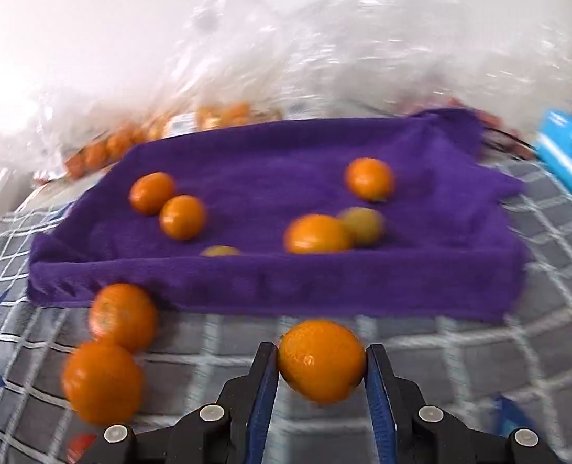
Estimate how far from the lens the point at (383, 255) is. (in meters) 0.147 meters
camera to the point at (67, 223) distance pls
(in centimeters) 23.0 centimeters
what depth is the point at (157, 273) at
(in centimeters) 16.7 centimeters
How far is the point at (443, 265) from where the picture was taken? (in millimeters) 142 millimeters
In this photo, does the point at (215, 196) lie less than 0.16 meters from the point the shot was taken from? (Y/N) N
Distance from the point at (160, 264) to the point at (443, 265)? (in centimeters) 14.7 centimeters
